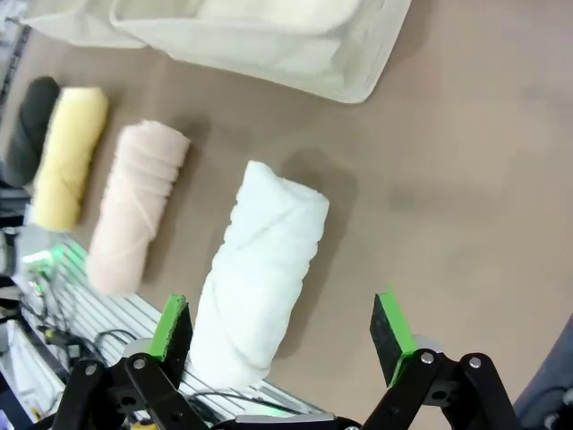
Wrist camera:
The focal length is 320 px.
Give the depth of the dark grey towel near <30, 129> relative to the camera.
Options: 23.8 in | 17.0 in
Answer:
17.0 in
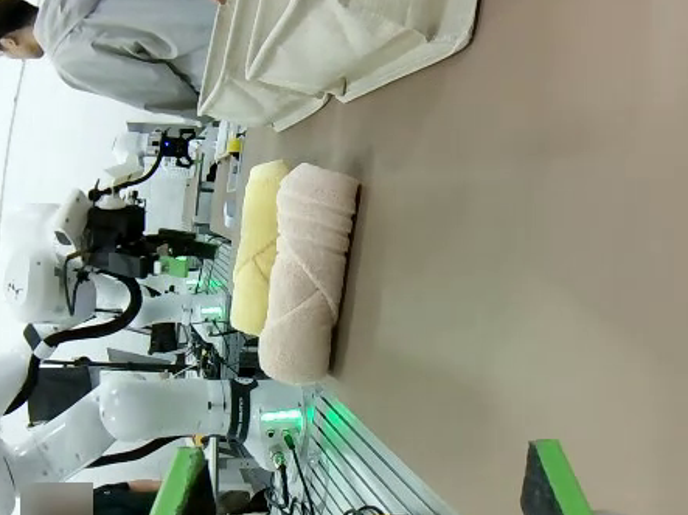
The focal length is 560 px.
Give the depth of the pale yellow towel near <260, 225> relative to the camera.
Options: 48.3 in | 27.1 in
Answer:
27.1 in
